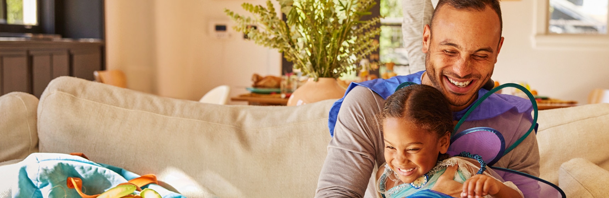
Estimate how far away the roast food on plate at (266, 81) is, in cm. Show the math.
Opposite edges: (251, 79), (280, 83)
Real size ≈ 19.6 cm
Size in the image = sqrt((280 - 251)^2 + (83 - 79)^2) = 29 px
Focal length ≈ 500 px
Distance from the camera = focal length * real size / size in the image = 500 * 19.6 / 29 = 337.9 cm
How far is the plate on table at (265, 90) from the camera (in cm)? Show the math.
Opposite edges: (246, 90), (280, 91)
Real size ≈ 21.6 cm
Size in the image = sqrt((280 - 246)^2 + (91 - 90)^2) = 34 px
Distance from the camera = focal length * real size / size in the image = 500 * 21.6 / 34 = 317.6 cm
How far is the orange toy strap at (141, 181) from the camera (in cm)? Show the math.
Opposite edges: (129, 182), (156, 176)
Real size ≈ 7.9 cm
Size in the image = sqrt((156 - 129)^2 + (182 - 176)^2) = 28 px
Distance from the camera = focal length * real size / size in the image = 500 * 7.9 / 28 = 141.1 cm
